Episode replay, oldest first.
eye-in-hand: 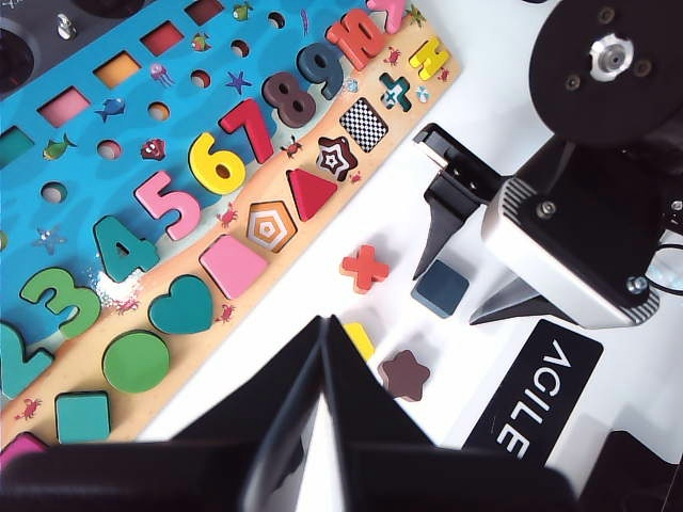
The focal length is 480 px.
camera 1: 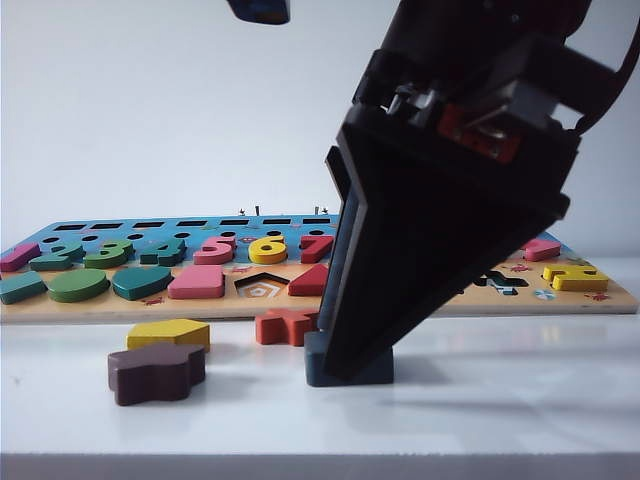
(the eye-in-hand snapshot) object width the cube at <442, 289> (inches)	1.2
